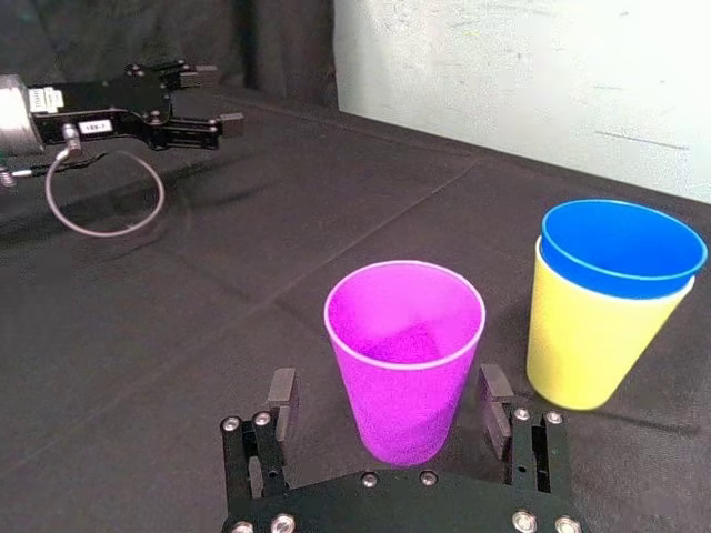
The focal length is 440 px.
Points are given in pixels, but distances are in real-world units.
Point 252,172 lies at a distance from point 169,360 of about 28 centimeters.
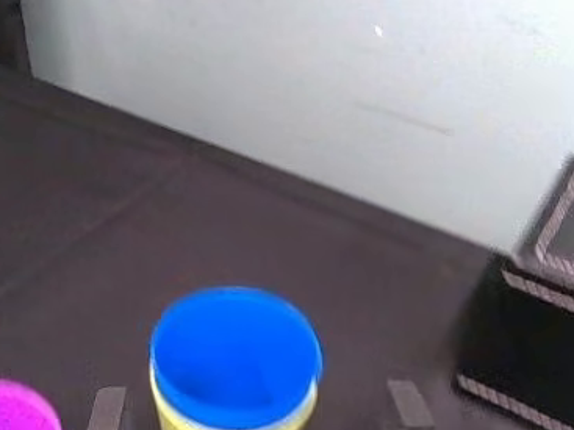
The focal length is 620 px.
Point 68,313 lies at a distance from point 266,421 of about 20 centimeters.
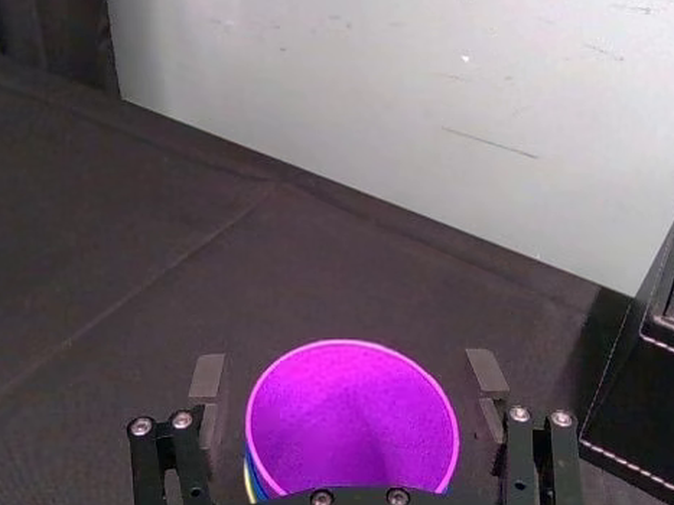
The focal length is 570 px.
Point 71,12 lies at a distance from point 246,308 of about 60 centimeters.
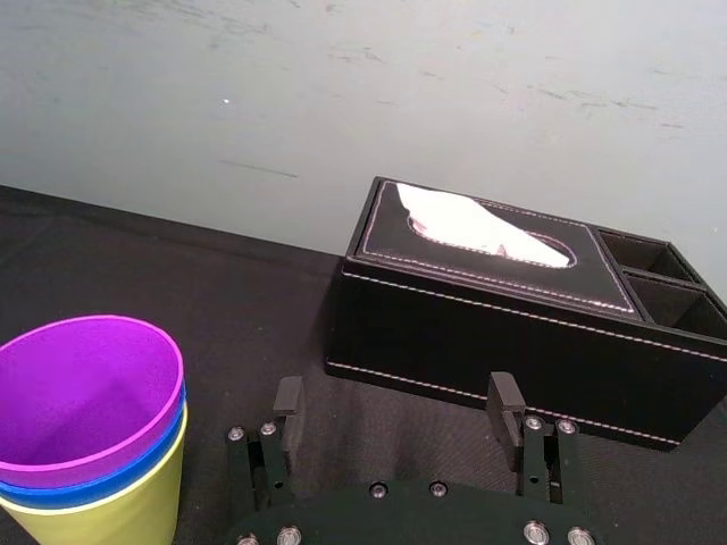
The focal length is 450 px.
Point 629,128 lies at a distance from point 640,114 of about 2 centimeters.
